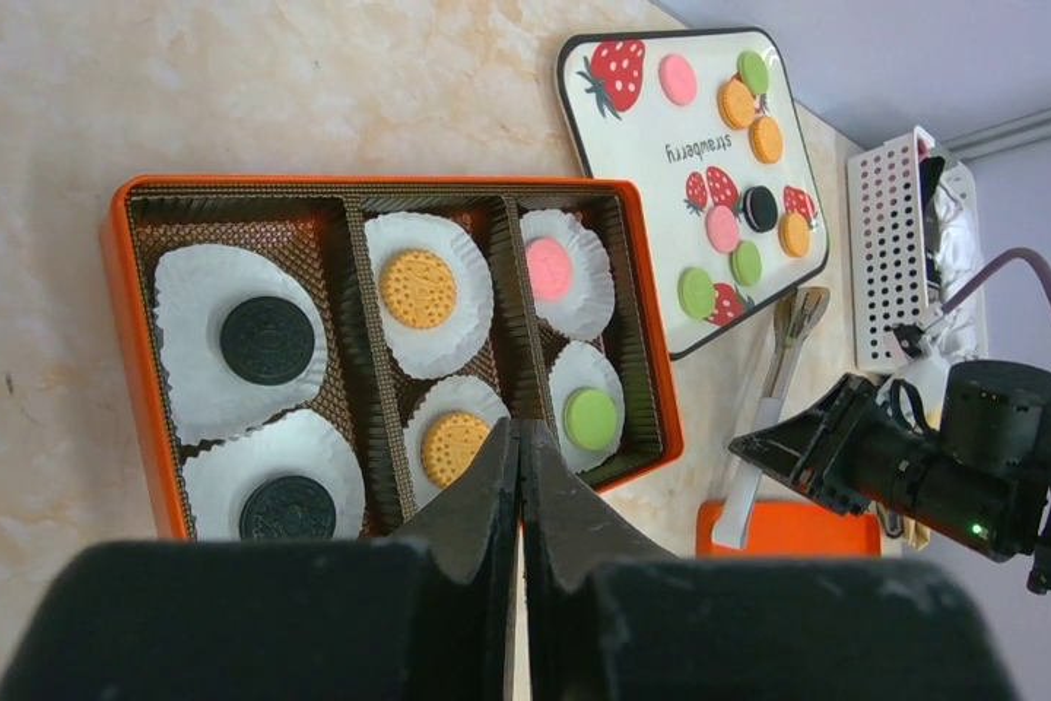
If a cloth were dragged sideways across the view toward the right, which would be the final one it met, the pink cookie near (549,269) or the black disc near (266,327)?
the pink cookie
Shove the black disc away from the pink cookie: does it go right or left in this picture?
left
